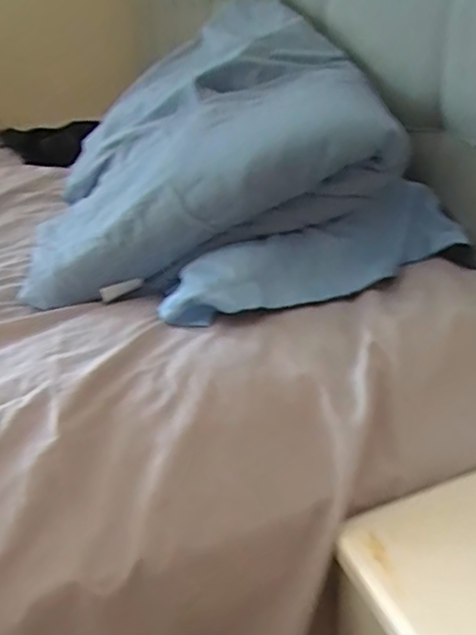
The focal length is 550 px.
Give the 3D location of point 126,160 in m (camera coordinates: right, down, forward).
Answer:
(-0.161, -0.227, 0.792)

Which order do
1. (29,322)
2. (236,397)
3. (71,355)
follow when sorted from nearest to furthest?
1. (236,397)
2. (71,355)
3. (29,322)

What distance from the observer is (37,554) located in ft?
1.37

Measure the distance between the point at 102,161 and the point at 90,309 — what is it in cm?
28.1

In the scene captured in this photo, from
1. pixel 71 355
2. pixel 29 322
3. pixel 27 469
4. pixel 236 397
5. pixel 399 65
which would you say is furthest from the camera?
pixel 399 65

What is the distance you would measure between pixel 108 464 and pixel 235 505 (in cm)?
11.3

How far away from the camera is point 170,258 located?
679 millimetres

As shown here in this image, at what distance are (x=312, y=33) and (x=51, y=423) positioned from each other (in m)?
0.70

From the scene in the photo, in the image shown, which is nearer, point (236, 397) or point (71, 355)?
point (236, 397)

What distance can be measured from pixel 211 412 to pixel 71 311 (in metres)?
0.27

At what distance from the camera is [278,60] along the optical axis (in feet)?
2.59

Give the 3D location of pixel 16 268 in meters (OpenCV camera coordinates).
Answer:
(-0.334, -0.074, 0.819)

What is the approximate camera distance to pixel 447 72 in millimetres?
665

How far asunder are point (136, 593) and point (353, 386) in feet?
0.84

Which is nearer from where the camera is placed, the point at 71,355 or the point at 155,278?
the point at 71,355

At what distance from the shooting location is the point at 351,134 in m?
0.59

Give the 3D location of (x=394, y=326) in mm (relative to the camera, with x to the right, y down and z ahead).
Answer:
(157, 9, 549)

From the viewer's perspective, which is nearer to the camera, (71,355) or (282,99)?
(71,355)

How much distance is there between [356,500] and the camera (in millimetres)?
477

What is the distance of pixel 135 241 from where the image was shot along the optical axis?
65.2cm

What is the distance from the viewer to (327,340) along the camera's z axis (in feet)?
1.84

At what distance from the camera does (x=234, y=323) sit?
590 millimetres

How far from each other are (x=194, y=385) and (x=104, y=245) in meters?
0.24
